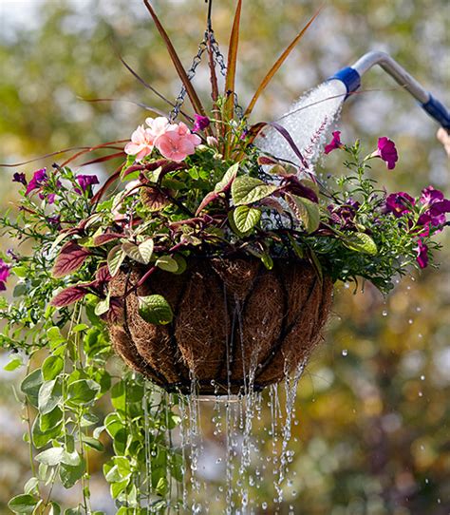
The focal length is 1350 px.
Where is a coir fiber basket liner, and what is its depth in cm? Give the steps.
Pixel: (224, 324)
Opposite edges: (112, 341), (328, 307)
Apparent span = sqrt((328 - 112)**2 + (341 - 307)**2) = 219 px
Physical span ~ 33.8 cm
Distance from the camera = focal length * physical span / apparent span = 1350 * 33.8 / 219 = 208.4 cm
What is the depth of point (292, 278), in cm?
209.6
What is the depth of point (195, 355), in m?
2.082
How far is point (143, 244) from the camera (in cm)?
195.0
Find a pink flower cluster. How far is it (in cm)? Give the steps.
Pixel: (162, 140)
Opposite edges: (126, 143), (200, 140)
Apparent span = sqrt((200 - 126)**2 + (143 - 140)**2) = 74 px
Physical span ~ 11.1 cm
Distance from the camera = focal length * physical span / apparent span = 1350 * 11.1 / 74 = 202.5 cm
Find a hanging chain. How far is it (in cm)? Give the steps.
Pixel: (190, 77)
Opposite edges: (171, 121), (205, 39)
Apparent span = sqrt((205 - 171)**2 + (121 - 39)**2) = 89 px
Physical span ~ 14.0 cm
Distance from the camera = focal length * physical span / apparent span = 1350 * 14.0 / 89 = 212.4 cm
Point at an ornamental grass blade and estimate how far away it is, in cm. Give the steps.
Pixel: (279, 64)
Opposite edges: (244, 115), (321, 6)
Apparent span = sqrt((321 - 244)**2 + (115 - 6)**2) = 133 px
Physical span ~ 21.5 cm
Distance from the camera = focal length * physical span / apparent span = 1350 * 21.5 / 133 = 218.2 cm
